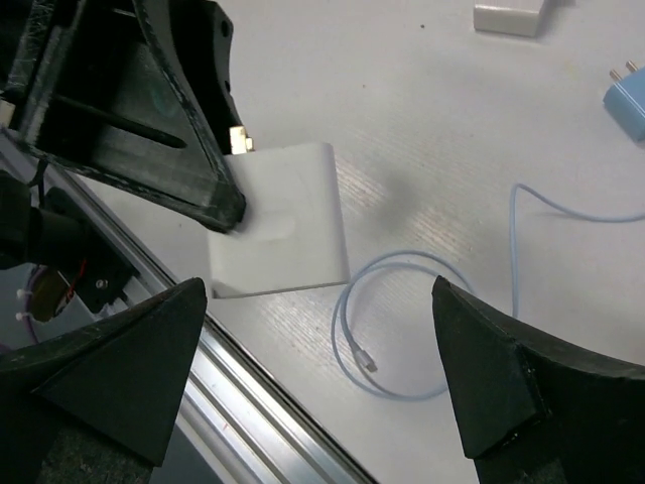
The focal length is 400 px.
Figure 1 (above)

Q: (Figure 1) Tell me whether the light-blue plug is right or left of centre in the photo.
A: Right
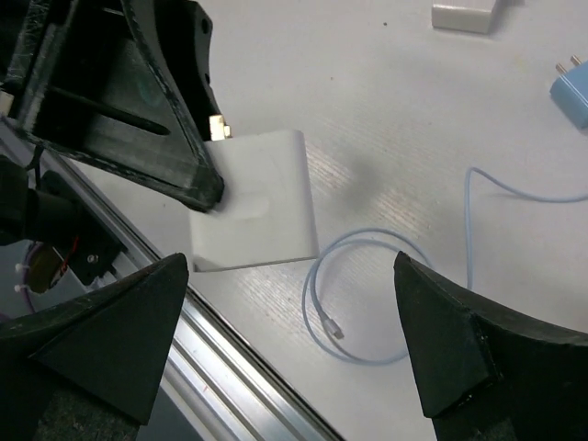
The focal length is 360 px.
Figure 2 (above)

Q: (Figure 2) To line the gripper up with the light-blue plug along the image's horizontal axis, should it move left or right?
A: Right
